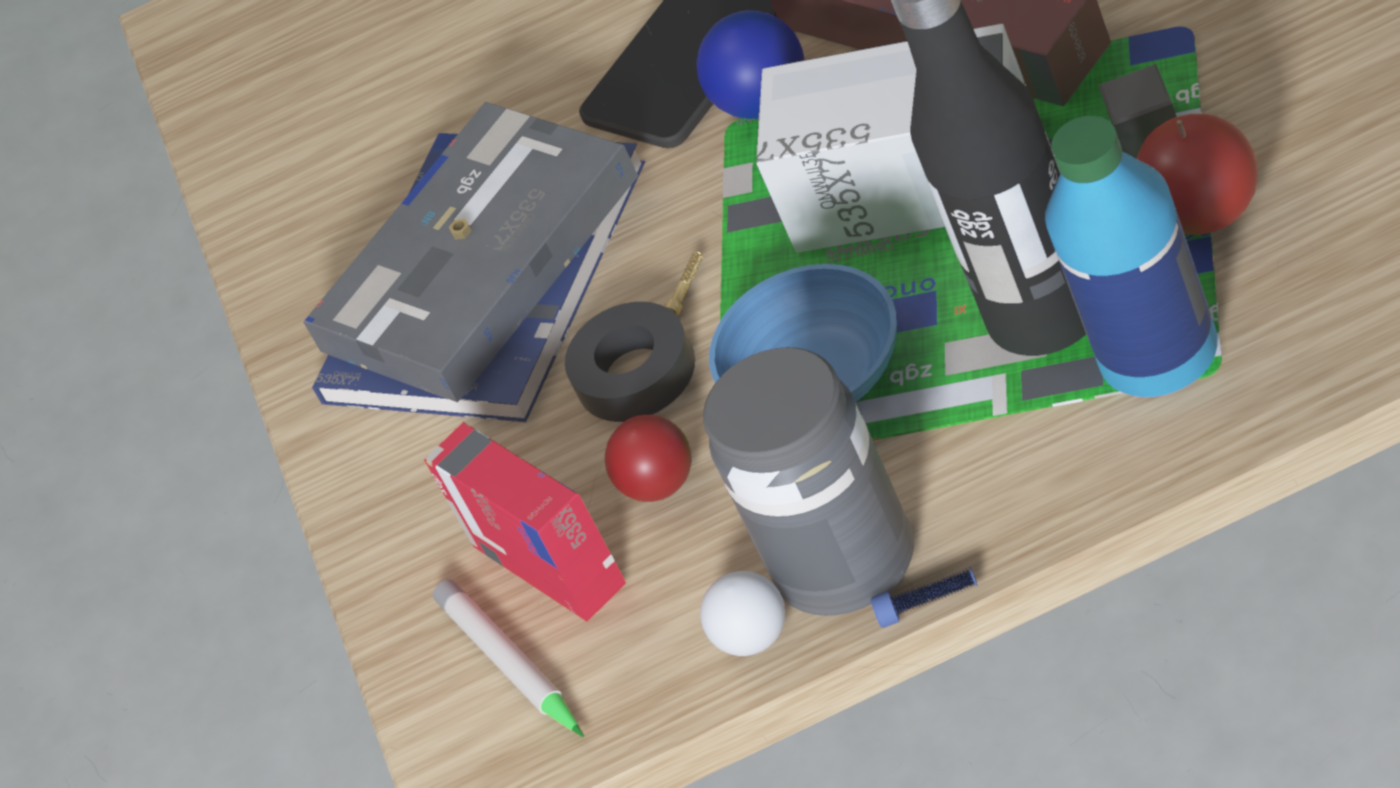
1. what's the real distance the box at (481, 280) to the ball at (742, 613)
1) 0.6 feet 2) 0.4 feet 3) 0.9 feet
3) 0.9 feet
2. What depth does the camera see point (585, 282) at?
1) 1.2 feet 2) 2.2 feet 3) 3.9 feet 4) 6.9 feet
4) 6.9 feet
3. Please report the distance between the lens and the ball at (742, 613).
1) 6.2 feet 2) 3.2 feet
1) 6.2 feet
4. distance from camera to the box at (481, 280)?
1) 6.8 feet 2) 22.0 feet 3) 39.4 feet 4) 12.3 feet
1) 6.8 feet
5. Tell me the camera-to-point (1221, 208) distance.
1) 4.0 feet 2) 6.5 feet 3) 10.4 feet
2) 6.5 feet
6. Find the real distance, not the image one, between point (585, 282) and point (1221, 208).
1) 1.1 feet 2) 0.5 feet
1) 1.1 feet
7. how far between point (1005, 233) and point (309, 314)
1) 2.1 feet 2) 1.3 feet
2) 1.3 feet
